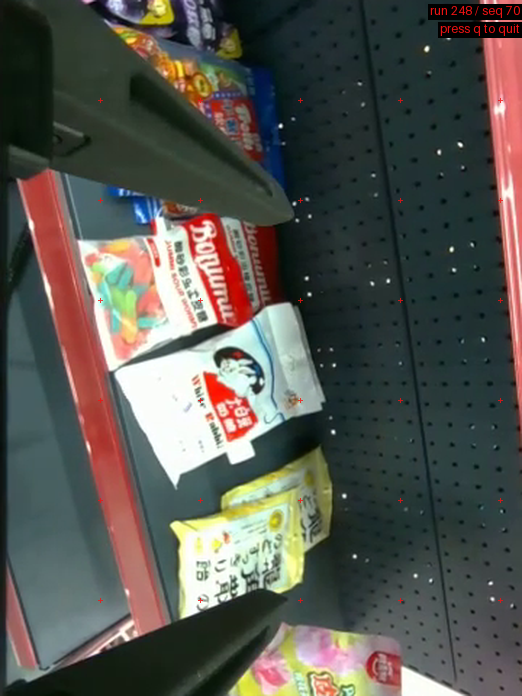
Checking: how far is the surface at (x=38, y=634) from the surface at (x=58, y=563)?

~12.1 centimeters

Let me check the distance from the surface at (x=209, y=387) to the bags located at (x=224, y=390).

~1.8 centimeters

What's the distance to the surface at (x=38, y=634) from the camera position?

~77.9 centimeters

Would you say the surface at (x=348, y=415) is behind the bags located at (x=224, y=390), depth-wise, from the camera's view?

Yes

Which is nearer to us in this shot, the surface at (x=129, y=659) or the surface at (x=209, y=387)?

The surface at (x=129, y=659)

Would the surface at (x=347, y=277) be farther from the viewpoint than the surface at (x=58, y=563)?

No

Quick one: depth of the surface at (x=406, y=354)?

~56.9 centimeters

